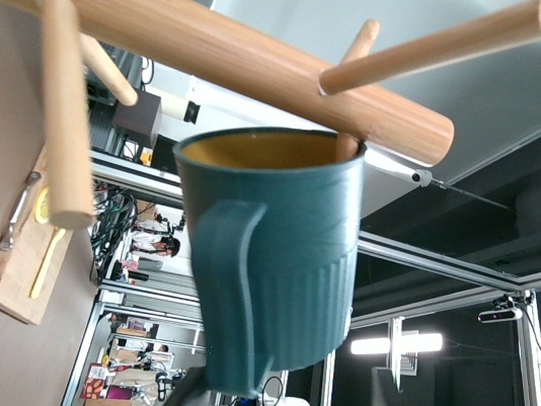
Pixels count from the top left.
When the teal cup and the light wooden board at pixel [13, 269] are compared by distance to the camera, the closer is the teal cup.
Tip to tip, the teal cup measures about 10.9 cm.
